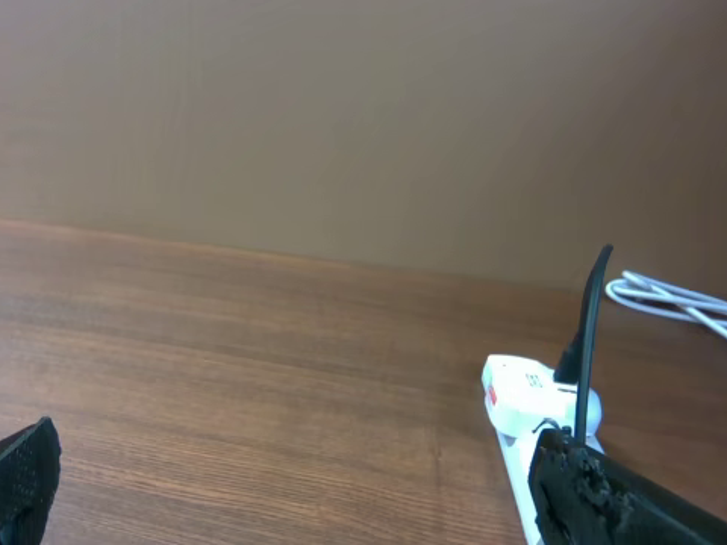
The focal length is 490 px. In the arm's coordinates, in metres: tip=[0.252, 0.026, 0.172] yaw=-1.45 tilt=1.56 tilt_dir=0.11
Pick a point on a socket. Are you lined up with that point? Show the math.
Socket: at (521, 397)
Where the gripper would land if lowered straight down: below the picture
Offset right in the picture ≈ 0.162 m
Offset up in the picture ≈ 0.188 m
Picture right, in the arm's axes = (cos(yaw), sin(yaw)) = (cos(-1.45), sin(-1.45)) = (0.121, -0.993)
Picture up, in the arm's axes = (-sin(yaw), cos(yaw)) = (0.993, 0.121)
Move = offset right · picture right + offset up · picture up = 0.162 · (0.121, -0.993) + 0.188 · (0.993, 0.121) = (0.206, -0.138) m
Goal = tip + move = (0.252, 0.026) + (0.206, -0.138) = (0.458, -0.112) m
Length of the move = √(0.206² + (-0.138)²) = 0.248 m
Lined up (within 0.02 m)? 0.248 ≥ 0.02, so no
